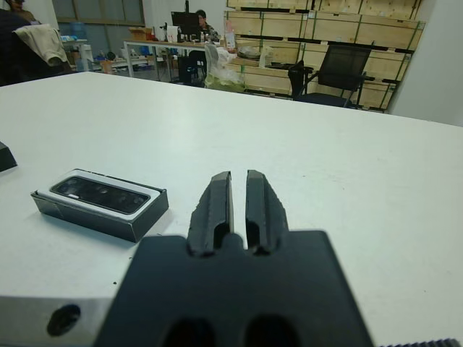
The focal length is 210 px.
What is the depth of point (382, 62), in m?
2.163
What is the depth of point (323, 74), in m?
2.191
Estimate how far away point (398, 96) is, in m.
2.137
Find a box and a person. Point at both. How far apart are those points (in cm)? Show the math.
Box: pixel (107, 218), depth ≈ 16.9 cm
Person: pixel (202, 18), depth ≈ 333.8 cm
Difference across the image ≈ 268.3 cm
Depth difference = 333.8 - 16.9 = 316.9 cm
Total distance = sqrt(difference across the image^2 + depth difference^2) = sqrt(268.3^2 + 316.9^2) = 415.2 cm
